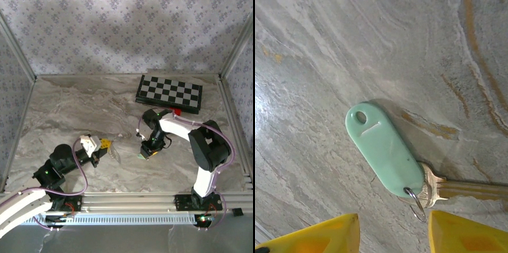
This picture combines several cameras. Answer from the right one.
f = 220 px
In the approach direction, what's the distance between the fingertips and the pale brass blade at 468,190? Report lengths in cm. 0.7 cm.
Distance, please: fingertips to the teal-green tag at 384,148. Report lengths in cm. 3.2 cm.
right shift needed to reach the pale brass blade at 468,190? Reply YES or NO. YES.
